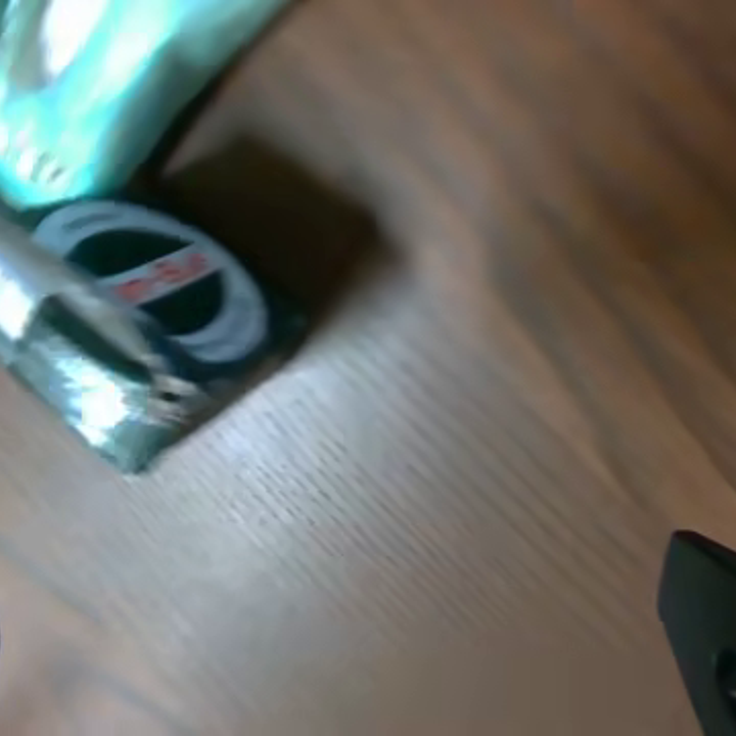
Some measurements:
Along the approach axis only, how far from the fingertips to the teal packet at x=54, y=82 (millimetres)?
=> About 84 mm
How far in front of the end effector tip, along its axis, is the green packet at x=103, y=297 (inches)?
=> About 2.2 in
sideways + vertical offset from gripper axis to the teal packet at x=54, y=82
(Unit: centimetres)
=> 5.5 cm to the left, 6.7 cm up
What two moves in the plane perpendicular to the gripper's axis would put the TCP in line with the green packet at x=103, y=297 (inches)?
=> 1.6 in to the left, 1.1 in up
